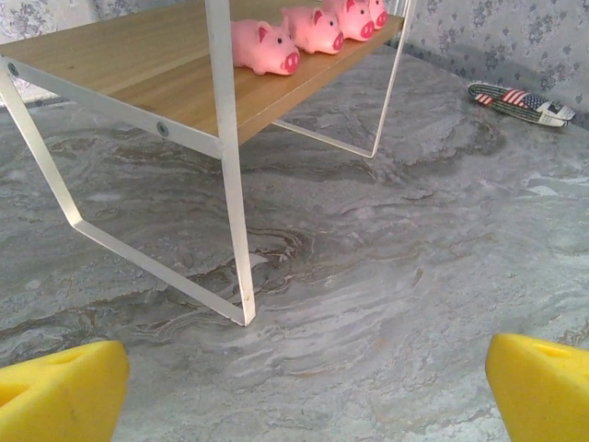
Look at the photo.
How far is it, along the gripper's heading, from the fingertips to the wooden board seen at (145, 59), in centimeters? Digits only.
18.9

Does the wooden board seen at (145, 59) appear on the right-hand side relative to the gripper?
no

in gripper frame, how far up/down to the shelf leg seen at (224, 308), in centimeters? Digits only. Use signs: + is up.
-11.3

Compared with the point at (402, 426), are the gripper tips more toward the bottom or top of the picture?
top

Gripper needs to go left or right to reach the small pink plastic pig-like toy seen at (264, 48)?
left

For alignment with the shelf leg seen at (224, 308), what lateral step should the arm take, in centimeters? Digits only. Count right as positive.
-6.2

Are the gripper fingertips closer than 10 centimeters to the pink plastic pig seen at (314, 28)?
no

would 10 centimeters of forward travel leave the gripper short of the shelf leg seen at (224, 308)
yes

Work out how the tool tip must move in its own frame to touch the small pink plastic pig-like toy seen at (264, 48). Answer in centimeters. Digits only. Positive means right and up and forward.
[-2.4, 7.3, 16.8]

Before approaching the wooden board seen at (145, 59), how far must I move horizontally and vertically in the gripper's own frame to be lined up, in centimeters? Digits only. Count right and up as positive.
[-10.5, 6.6]

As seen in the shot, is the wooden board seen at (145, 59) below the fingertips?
no

